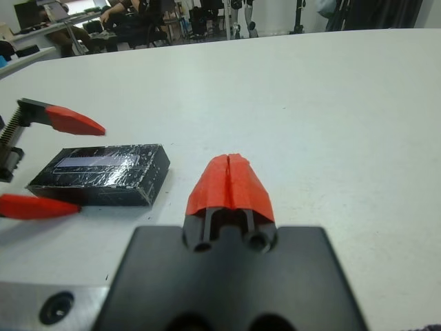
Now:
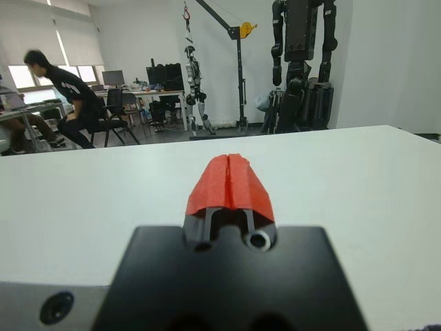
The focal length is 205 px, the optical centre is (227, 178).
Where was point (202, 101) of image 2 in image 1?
[250, 3]
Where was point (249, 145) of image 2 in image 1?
[302, 44]
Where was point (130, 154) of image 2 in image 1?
[168, 56]
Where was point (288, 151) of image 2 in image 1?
[352, 50]
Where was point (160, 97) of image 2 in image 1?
[202, 1]
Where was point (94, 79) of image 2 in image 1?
out of view
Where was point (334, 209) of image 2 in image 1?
[399, 110]
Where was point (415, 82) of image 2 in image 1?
out of view
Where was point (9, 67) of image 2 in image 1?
out of view
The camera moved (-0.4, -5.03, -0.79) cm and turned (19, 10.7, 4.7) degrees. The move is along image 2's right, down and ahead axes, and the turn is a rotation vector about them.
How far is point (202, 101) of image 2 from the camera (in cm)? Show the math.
Same point in image 1: (250, 3)
Lens distortion: small
With the camera's turn undone = (250, 3) rotated by (-19, -10.7, -4.7) degrees = (201, 97)
Disparity in y = 97 - 101 = -4 px, too small to triangulate
Estimated depth ~ 285.1 cm
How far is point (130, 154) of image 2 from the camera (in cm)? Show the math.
Same point in image 1: (168, 56)
Lens distortion: small
With the camera's turn undone = (168, 56) rotated by (-19, -10.7, -4.7) degrees = (127, 136)
Disparity in y = 136 - 154 = -18 px
Pixels from centre = 136 - 178 = -42 px
Depth = (focal length * move down - pixels from centre * move ahead) / disparity = (205 * (-5.03) - (-42) * (-0.79)) / (-18) = (-1031.15 - 33.18) / (-18) = -1064.33 / (-18) = 59.1 cm
